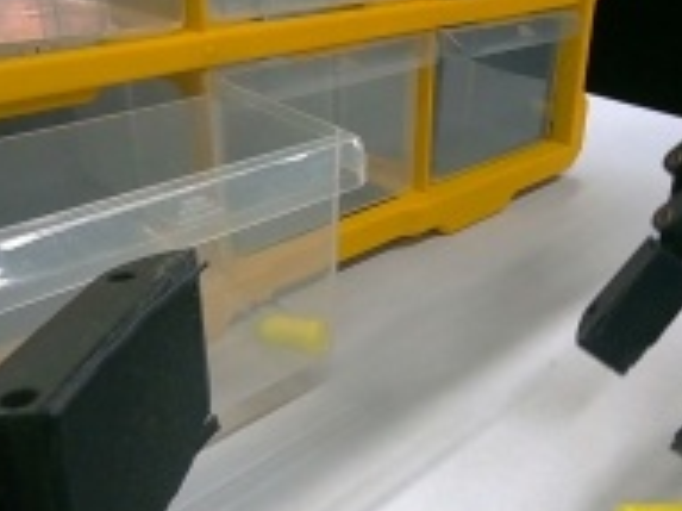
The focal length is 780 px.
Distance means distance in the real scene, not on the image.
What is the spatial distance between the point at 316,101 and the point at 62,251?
174 mm

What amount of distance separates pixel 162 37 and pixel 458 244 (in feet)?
0.62

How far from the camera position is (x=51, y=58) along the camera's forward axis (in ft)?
0.81

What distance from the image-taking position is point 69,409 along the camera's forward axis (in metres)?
0.07

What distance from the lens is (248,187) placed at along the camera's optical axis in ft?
0.68

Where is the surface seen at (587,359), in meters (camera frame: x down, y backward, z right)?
(0.042, -0.309, 0.101)

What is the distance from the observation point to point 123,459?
0.260 ft

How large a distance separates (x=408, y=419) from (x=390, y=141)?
0.15 metres

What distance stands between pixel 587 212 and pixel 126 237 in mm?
315

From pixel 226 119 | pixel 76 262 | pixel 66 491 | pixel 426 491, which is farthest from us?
pixel 226 119

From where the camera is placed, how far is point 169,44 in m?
0.27

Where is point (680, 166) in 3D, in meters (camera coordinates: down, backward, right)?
(-0.028, -0.232, 0.107)

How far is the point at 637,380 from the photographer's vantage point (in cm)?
29.7

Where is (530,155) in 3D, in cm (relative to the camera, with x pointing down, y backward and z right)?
(-5.9, -44.3, 11.1)

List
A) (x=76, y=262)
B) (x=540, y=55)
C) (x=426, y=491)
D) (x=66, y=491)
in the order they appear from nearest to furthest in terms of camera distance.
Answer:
(x=66, y=491), (x=76, y=262), (x=426, y=491), (x=540, y=55)

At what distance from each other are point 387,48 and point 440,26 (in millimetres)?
33

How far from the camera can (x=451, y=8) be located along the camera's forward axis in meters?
0.36

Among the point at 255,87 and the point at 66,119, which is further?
the point at 255,87

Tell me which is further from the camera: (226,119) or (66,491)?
(226,119)

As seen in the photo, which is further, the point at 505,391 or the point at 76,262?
the point at 505,391

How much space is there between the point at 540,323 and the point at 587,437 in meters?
0.08

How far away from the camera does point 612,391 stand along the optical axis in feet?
0.95

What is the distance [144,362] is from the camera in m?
0.08
